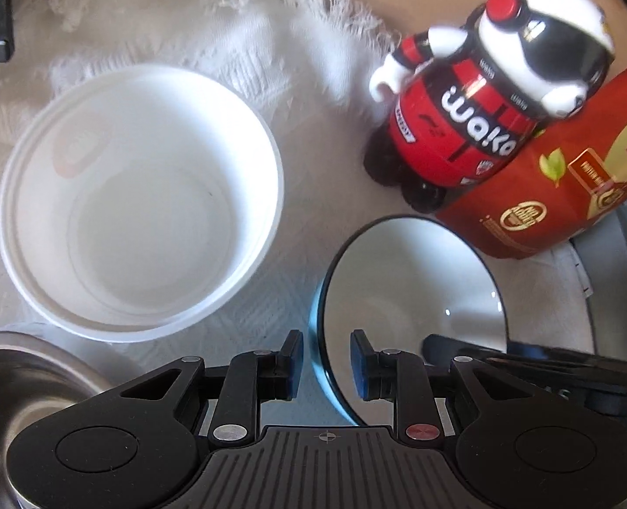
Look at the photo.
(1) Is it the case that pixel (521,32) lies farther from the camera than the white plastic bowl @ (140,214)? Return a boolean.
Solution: false
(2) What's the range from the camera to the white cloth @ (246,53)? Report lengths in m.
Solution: 0.212 m
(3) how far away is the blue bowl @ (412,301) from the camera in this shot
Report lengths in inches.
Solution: 8.6 in
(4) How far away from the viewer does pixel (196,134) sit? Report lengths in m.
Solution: 0.191 m
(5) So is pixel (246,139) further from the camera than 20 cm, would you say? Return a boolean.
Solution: false
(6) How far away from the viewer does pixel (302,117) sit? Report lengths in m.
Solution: 0.243 m
